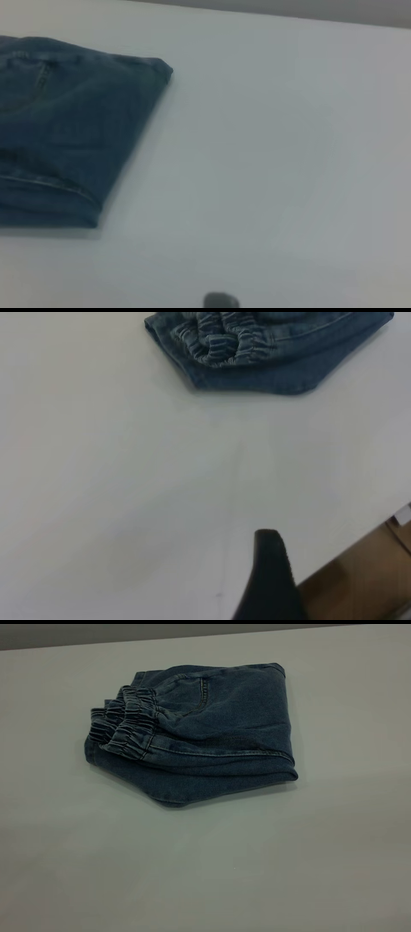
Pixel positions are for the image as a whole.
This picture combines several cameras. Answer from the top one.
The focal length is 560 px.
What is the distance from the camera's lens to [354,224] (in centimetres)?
49.7

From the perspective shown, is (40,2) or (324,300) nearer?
(324,300)

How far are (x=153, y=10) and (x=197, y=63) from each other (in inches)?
4.84

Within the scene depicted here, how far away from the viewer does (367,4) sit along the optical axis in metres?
0.772

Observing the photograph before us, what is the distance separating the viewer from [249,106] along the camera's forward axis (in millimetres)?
597

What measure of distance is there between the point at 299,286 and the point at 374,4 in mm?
463

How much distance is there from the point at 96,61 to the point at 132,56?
0.045 metres

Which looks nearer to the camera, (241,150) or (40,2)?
(241,150)

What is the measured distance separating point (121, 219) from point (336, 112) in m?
0.252

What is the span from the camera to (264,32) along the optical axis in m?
0.682

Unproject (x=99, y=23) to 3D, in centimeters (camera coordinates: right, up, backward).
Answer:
(-13.3, 16.2, -70.1)

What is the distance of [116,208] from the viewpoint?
49.9 centimetres

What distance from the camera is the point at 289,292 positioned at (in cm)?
45.2

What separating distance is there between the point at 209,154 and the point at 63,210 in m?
0.151

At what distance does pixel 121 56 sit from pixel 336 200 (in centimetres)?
28.1

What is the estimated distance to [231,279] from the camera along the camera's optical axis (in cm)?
45.8

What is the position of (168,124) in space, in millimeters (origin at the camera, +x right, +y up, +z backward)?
(-38, 31, -577)

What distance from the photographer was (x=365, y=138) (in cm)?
56.7

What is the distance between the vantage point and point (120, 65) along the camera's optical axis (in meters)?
0.609

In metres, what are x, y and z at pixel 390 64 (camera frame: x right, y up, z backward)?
(0.205, 0.099, -0.643)

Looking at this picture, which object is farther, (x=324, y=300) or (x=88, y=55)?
(x=88, y=55)
